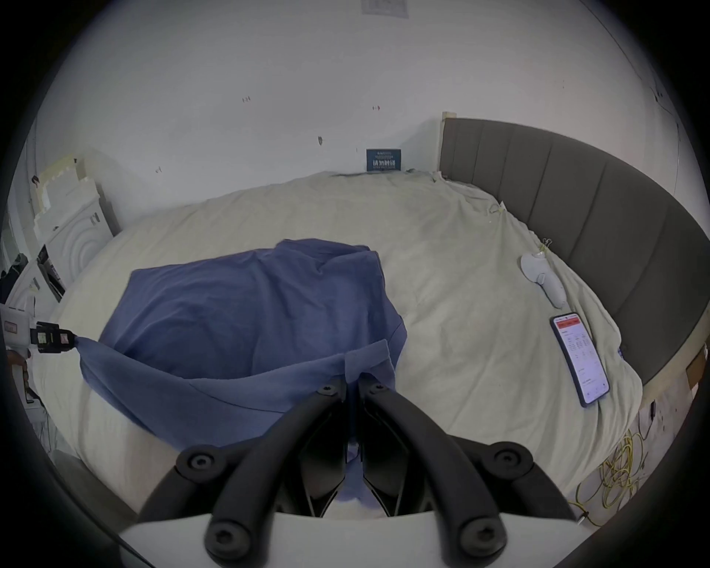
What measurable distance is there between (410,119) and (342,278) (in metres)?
0.974

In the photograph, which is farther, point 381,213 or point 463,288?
point 381,213

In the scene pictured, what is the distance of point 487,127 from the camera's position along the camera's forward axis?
0.471 metres

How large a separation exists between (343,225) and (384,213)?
112 millimetres

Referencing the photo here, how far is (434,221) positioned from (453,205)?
14.0 cm

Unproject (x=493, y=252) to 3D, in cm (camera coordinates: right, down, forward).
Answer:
(28.2, -6.7, 36.7)

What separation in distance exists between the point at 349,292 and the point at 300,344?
0.327 ft

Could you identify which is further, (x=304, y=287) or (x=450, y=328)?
(x=304, y=287)

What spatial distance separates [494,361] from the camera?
221mm

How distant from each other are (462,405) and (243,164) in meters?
1.208

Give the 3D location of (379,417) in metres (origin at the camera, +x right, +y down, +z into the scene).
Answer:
(0.009, 0.051, 0.070)

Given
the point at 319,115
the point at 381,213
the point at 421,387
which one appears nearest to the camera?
the point at 421,387

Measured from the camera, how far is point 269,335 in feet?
0.855

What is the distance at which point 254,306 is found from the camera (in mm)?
294

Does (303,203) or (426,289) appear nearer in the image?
(426,289)

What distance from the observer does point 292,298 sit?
11.67 inches

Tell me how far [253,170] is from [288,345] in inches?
39.65

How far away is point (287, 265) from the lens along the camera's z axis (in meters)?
0.320

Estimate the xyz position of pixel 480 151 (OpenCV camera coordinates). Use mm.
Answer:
(429, -454, 541)

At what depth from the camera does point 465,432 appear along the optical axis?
0.547ft

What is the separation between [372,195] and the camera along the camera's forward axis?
0.605m

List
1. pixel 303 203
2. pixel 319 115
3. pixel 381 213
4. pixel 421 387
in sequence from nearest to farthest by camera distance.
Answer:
pixel 421 387 < pixel 381 213 < pixel 303 203 < pixel 319 115

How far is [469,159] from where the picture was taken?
2.031ft
